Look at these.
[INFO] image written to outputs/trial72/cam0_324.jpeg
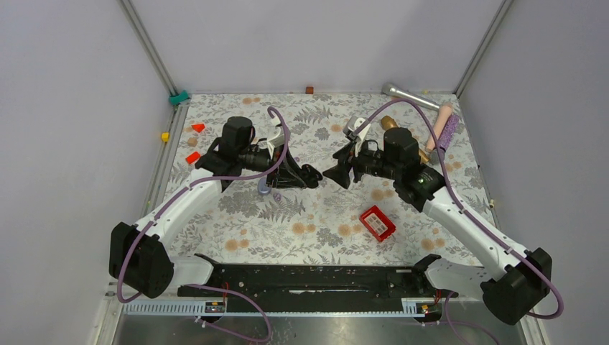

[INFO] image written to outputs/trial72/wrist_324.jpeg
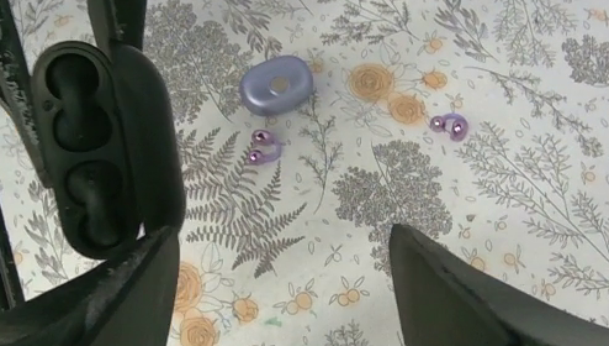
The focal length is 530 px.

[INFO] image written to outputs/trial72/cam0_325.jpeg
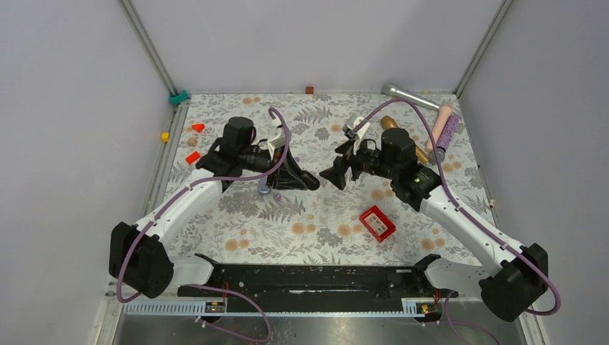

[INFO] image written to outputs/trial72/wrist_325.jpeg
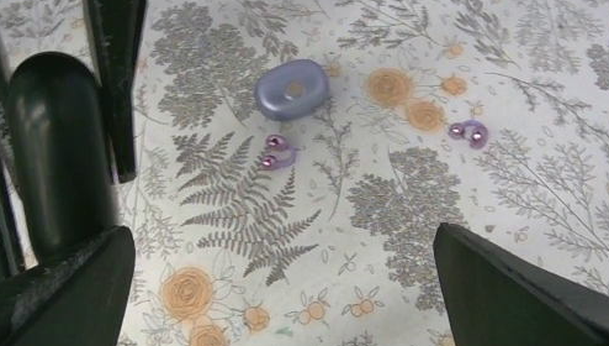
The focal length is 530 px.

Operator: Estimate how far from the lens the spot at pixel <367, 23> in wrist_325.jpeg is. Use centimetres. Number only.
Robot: 49.3
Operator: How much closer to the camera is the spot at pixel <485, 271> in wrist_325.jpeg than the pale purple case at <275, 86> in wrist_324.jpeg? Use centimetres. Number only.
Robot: 33.0
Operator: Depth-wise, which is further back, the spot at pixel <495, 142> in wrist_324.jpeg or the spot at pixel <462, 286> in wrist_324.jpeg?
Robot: spot at pixel <495, 142> in wrist_324.jpeg
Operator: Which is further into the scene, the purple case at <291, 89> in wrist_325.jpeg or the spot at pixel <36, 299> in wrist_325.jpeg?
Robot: purple case at <291, 89> in wrist_325.jpeg
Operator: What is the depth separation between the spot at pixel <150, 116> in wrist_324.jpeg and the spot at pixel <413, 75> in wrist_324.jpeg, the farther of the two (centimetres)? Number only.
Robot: 32.7
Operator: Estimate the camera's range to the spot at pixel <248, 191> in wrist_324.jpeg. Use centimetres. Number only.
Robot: 43.7
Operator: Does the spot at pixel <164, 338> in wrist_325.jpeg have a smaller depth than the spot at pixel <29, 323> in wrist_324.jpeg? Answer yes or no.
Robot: no
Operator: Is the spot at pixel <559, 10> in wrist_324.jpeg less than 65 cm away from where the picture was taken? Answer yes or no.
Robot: yes
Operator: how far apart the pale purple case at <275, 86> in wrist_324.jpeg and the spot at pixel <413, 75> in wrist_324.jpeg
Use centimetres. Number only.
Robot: 12.4
